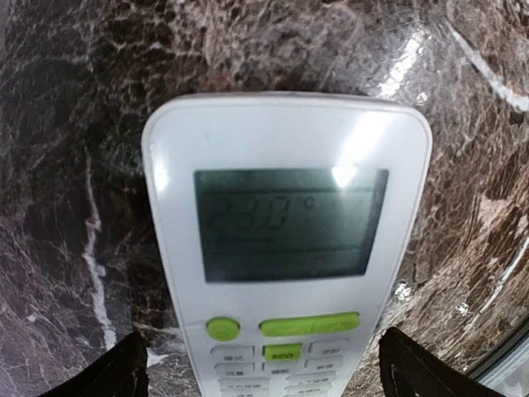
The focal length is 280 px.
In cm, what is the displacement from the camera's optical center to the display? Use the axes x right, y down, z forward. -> (0.6, 0.5, 5.4)
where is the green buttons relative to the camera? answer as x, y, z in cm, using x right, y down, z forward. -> (1.3, 3.2, 6.7)
